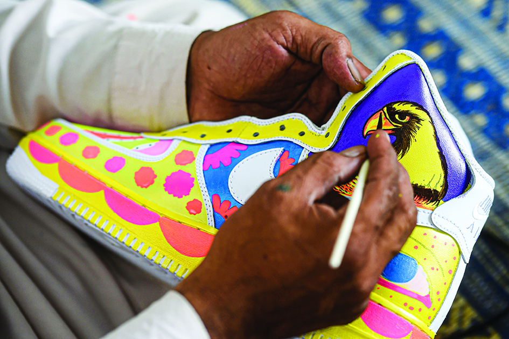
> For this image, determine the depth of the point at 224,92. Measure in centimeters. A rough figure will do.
32 centimetres
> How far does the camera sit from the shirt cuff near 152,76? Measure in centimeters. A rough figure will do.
32 centimetres
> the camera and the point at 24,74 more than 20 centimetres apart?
yes
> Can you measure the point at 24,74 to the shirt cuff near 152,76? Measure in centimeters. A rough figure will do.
9 centimetres
